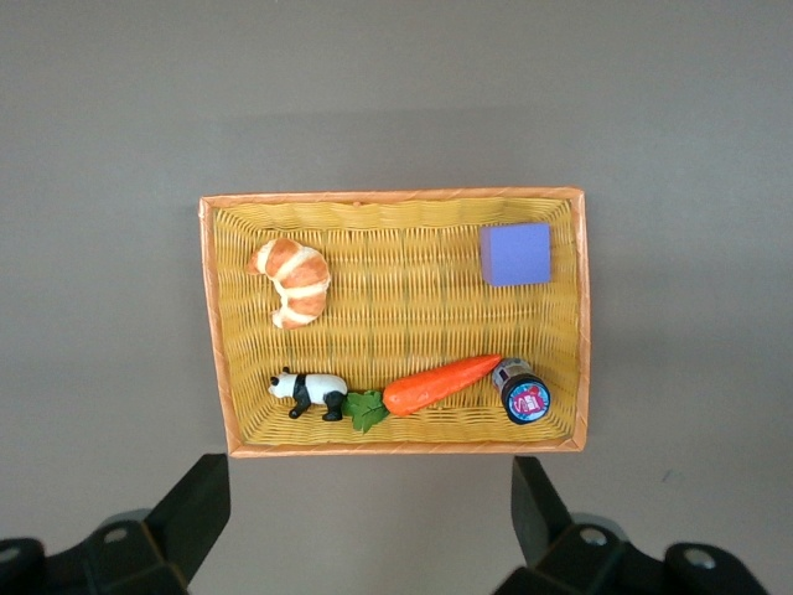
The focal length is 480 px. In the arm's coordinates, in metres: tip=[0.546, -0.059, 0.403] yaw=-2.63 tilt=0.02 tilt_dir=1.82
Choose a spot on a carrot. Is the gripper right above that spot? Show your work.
Carrot: pixel (423, 389)
Going straight down, the gripper lands at: (394, 317)
Error right in the image ~ 0.031 m
Error up in the image ~ -0.079 m
Image right, in the arm's axes = (cos(yaw), sin(yaw)) = (cos(-2.63), sin(-2.63)) = (-0.872, -0.490)
Image up, in the arm's axes = (-sin(yaw), cos(yaw)) = (0.490, -0.872)
Move = error right * image right + error up * image up = 0.031 * (-0.872, -0.490) + (-0.079) * (0.490, -0.872) = (-0.066, 0.054) m
Target = tip + move = (0.546, -0.059) + (-0.066, 0.054) = (0.480, -0.005) m
Distance to move = sqrt((-0.066)**2 + 0.054**2) = 0.085 m
Lined up (within 0.02 m)? 0.085 >= 0.02, so no
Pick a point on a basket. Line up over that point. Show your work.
Basket: pixel (411, 309)
Going straight down, the gripper lands at: (394, 317)
Error right in the image ~ 0.021 m
Error up in the image ~ 0.009 m
Image right, in the arm's axes = (cos(yaw), sin(yaw)) = (cos(-2.63), sin(-2.63)) = (-0.872, -0.490)
Image up, in the arm's axes = (-sin(yaw), cos(yaw)) = (0.490, -0.872)
Move = error right * image right + error up * image up = 0.021 * (-0.872, -0.490) + 0.009 * (0.490, -0.872) = (-0.014, -0.018) m
Target = tip + move = (0.546, -0.059) + (-0.014, -0.018) = (0.532, -0.077) m
Distance to move = sqrt((-0.014)**2 + (-0.018)**2) = 0.023 m
Lined up to begin with (within 0.02 m)? 0.023 >= 0.02, so no
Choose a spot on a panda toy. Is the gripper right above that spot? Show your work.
Panda toy: pixel (317, 389)
Going straight down, the gripper lands at: (394, 317)
Error right in the image ~ -0.087 m
Error up in the image ~ -0.078 m
Image right, in the arm's axes = (cos(yaw), sin(yaw)) = (cos(-2.63), sin(-2.63)) = (-0.872, -0.490)
Image up, in the arm's axes = (-sin(yaw), cos(yaw)) = (0.490, -0.872)
Move = error right * image right + error up * image up = -0.087 * (-0.872, -0.490) + (-0.078) * (0.490, -0.872) = (0.038, 0.111) m
Target = tip + move = (0.546, -0.059) + (0.038, 0.111) = (0.584, 0.052) m
Distance to move = sqrt(0.038**2 + 0.111**2) = 0.117 m
Lined up (within 0.02 m)? 0.117 >= 0.02, so no
